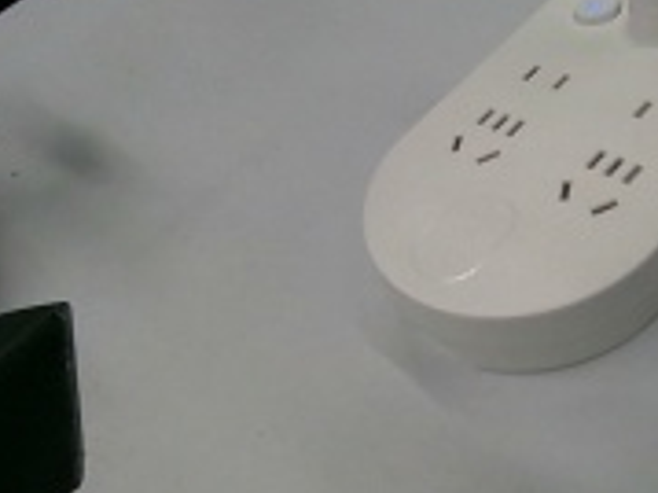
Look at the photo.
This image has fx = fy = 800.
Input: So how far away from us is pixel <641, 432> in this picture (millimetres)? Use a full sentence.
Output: Along the camera's viewing axis, pixel <641, 432> is 208 millimetres out.
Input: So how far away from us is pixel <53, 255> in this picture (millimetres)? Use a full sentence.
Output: Along the camera's viewing axis, pixel <53, 255> is 357 millimetres out.
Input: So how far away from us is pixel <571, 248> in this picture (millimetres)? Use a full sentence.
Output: Along the camera's viewing axis, pixel <571, 248> is 217 millimetres out.
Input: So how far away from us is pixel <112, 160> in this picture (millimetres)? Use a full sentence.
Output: Along the camera's viewing axis, pixel <112, 160> is 387 millimetres out.
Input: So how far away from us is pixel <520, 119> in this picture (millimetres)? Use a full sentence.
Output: Along the camera's viewing axis, pixel <520, 119> is 257 millimetres out.
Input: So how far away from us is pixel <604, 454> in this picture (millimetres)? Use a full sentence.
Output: Along the camera's viewing axis, pixel <604, 454> is 208 millimetres out.
